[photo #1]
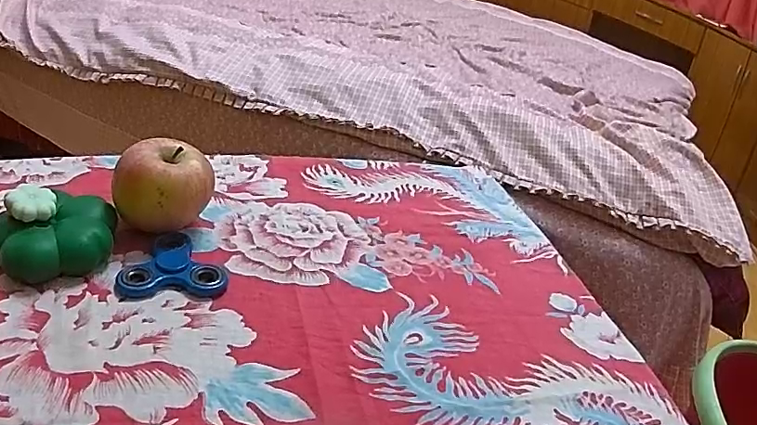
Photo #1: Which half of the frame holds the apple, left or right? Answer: left
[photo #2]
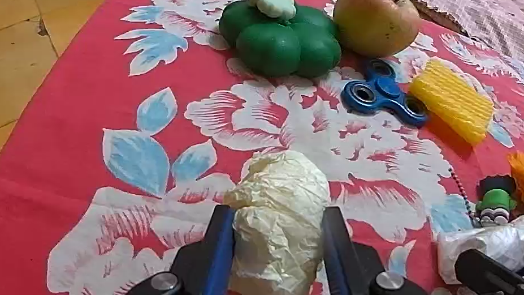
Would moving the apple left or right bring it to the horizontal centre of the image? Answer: left
